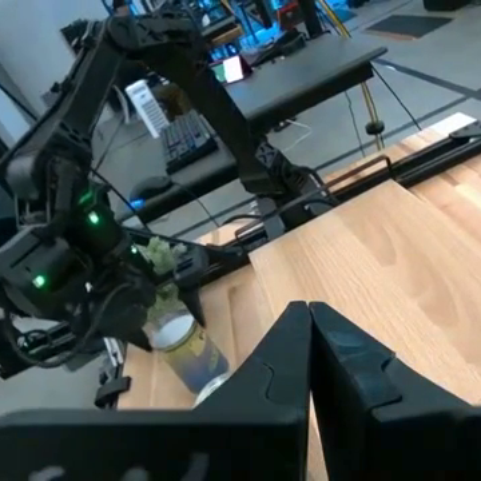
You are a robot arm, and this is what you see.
- How wide should I open the fingers to get around the can at <195, 358>?
Options: 0.015 m | 0.029 m | 0.056 m | 0.107 m
- 0.056 m
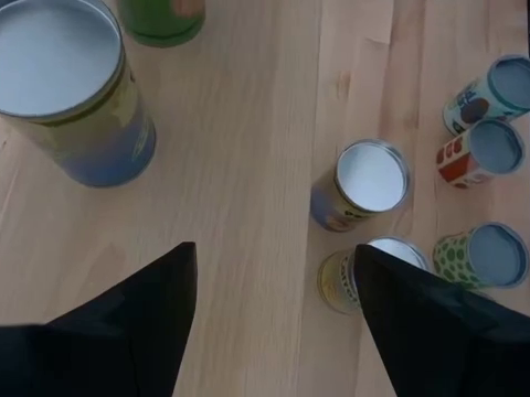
- How wide should I open the fingers to get around the green-dotted can at <480, 257>?
Options: 0.092 m | 0.059 m | 0.142 m
- 0.059 m
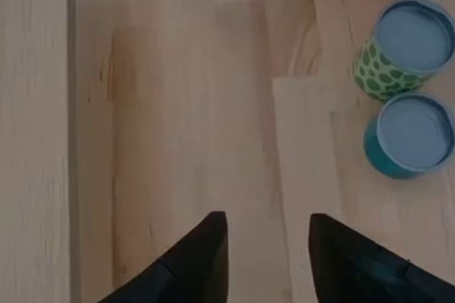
- How wide should I open the fingers to get around the small grey-topped metal can at <413, 132>?
Options: 0.062 m | 0.040 m
- 0.062 m
